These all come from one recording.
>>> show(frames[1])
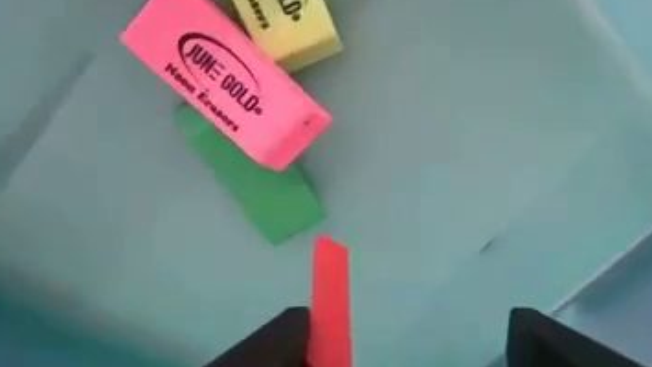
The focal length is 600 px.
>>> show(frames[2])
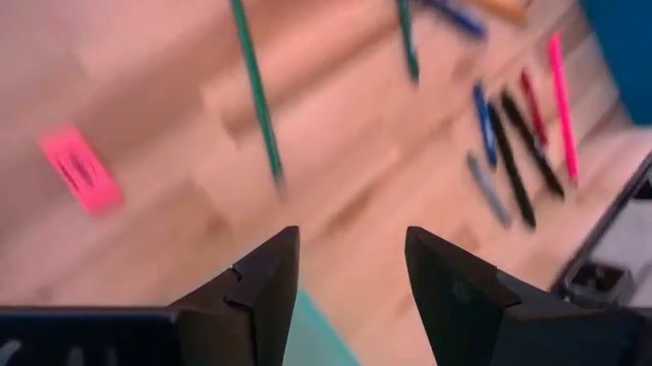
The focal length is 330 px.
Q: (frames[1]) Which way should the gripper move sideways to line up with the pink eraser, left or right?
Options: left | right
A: left
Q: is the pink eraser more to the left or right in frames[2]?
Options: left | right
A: left
